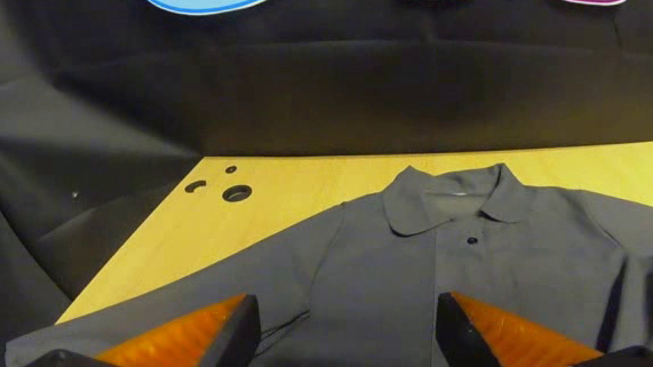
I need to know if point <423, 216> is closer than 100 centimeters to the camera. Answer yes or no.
Yes
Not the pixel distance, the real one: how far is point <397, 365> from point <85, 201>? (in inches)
28.3 inches
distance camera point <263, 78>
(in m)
0.570 meters
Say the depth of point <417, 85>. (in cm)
54.5 centimeters
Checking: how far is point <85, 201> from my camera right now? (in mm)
685 millimeters
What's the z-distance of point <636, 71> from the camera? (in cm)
44.1 centimeters
